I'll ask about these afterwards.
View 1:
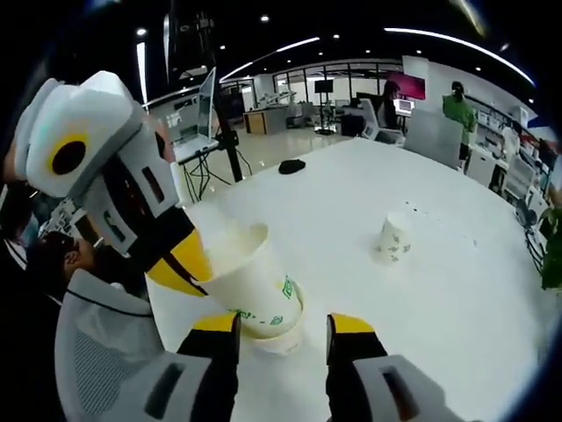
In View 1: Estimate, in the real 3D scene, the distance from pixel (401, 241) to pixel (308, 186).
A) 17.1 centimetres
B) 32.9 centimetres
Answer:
B
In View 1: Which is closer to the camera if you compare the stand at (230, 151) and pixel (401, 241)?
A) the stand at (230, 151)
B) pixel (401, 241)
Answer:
B
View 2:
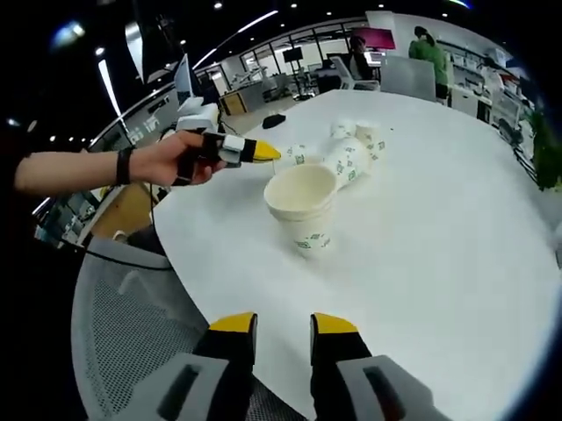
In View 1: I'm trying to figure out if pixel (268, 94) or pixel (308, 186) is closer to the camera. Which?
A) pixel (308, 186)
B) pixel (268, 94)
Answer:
A
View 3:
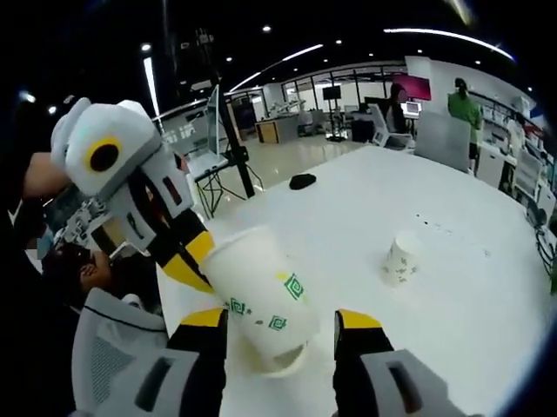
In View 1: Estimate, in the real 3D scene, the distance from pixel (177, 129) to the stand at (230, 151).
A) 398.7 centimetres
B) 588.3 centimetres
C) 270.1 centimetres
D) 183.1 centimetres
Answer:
B
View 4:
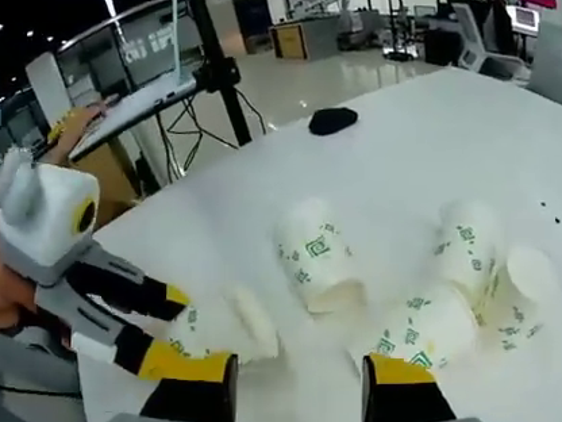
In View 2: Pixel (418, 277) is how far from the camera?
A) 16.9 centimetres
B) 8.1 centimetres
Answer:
A
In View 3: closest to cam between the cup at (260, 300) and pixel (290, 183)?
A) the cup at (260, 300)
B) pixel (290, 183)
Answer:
A
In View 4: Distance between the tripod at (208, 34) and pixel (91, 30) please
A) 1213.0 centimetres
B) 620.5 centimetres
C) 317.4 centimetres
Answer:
B
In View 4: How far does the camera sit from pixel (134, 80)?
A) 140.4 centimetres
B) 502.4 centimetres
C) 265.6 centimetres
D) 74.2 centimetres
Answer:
B
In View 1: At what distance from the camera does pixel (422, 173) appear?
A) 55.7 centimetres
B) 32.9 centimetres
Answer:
A
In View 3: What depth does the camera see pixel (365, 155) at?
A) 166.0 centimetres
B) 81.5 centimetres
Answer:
B
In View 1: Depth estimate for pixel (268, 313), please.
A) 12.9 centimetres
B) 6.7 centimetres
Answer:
A
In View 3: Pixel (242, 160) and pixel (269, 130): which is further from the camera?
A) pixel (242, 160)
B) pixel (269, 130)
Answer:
B
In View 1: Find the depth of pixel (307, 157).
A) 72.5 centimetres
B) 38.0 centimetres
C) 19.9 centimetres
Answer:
A
